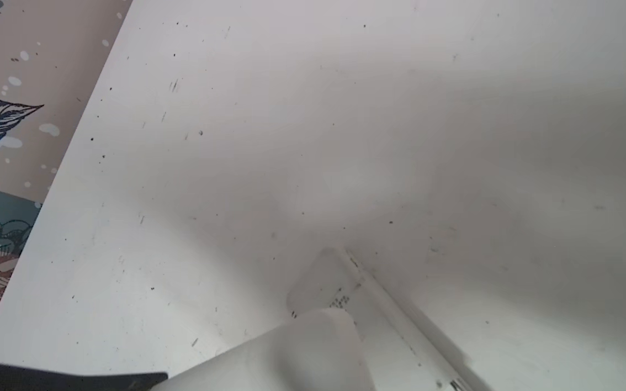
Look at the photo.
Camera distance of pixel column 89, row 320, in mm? 400 millimetres
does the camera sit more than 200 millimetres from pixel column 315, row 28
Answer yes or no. Yes
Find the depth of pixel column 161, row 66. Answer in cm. 48.4 centimetres
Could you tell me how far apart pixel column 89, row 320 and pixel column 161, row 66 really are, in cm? 29.5 centimetres
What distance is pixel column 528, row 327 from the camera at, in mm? 172 millimetres
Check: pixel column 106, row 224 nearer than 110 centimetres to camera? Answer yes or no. Yes
